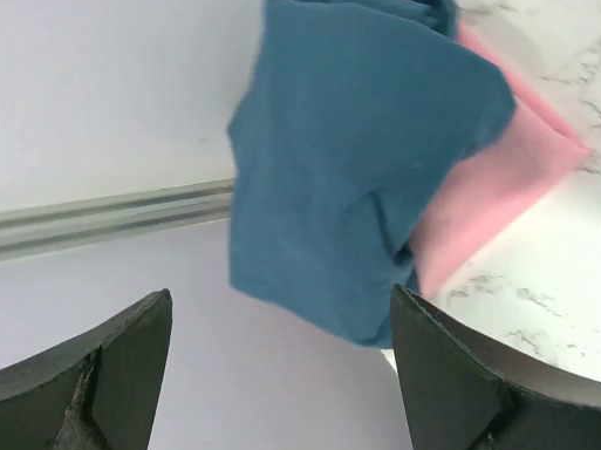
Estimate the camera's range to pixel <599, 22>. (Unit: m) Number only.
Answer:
0.211
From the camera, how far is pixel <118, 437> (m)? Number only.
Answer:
0.099
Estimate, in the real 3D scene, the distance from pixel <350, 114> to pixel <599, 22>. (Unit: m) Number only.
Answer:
0.116
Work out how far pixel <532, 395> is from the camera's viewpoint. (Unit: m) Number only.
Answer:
0.067
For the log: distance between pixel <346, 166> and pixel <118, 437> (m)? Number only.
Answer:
0.183
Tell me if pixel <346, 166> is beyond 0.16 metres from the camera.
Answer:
yes
